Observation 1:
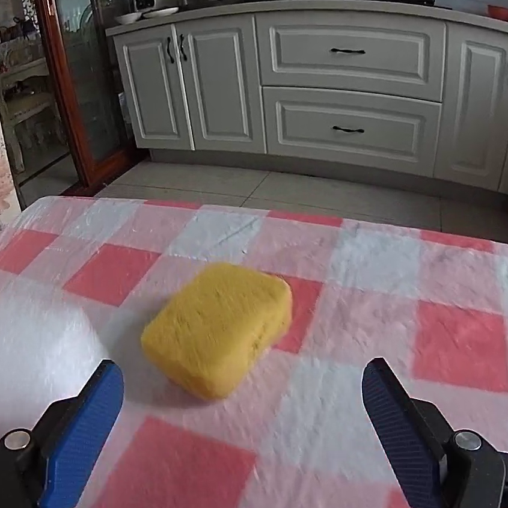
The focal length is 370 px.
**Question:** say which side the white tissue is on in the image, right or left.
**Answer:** left

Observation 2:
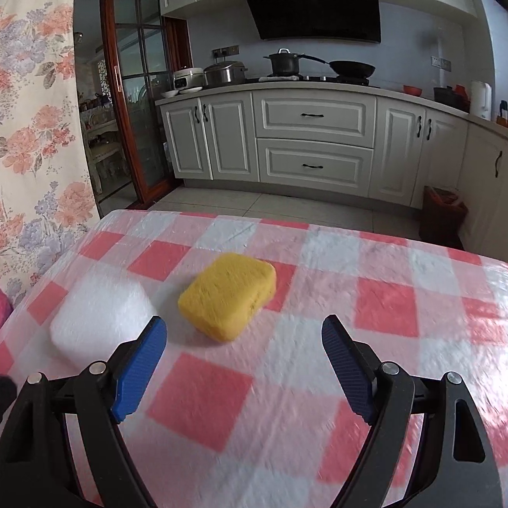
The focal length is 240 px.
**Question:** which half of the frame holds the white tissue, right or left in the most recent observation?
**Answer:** left

